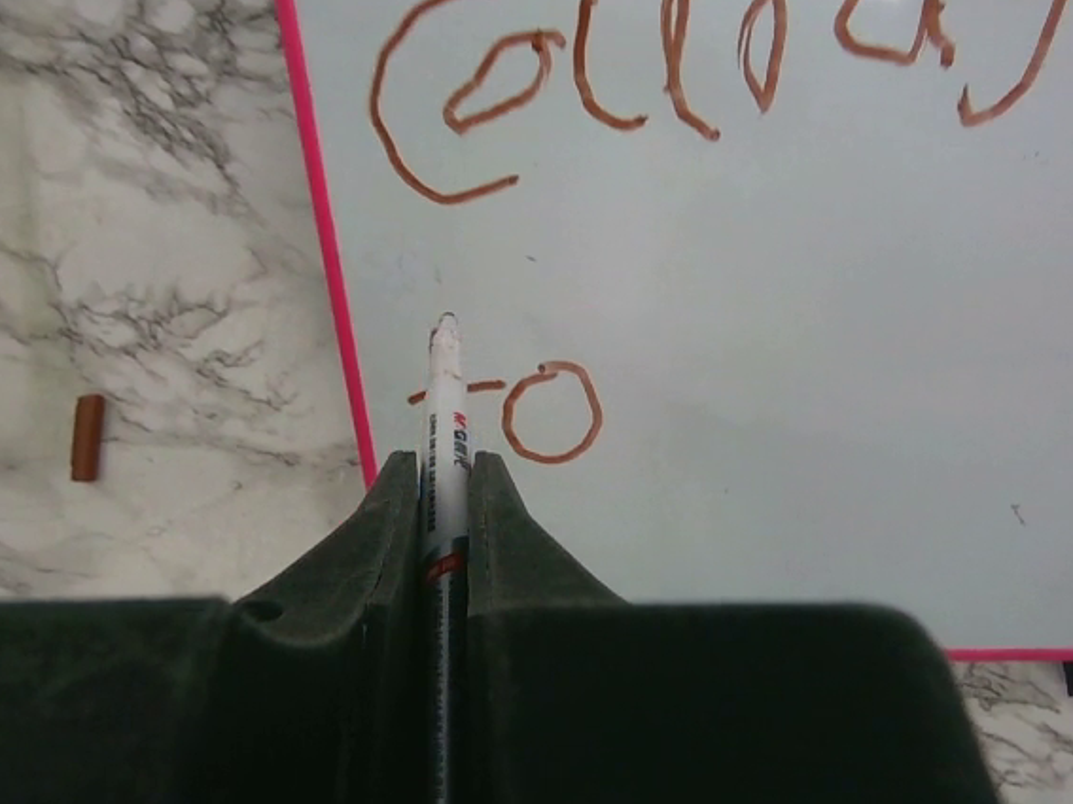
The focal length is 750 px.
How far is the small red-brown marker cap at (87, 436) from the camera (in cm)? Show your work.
Real span ≈ 4.2 cm
Opposite edges: (83, 482), (91, 393)
Apparent span = √((91 − 83)² + (482 − 393)²) = 89 px
Depth = focal length × real span / apparent span = 750 × 4.2 / 89 = 35.4 cm
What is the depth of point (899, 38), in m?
0.205
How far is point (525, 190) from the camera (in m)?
0.231
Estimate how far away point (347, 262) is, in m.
0.245
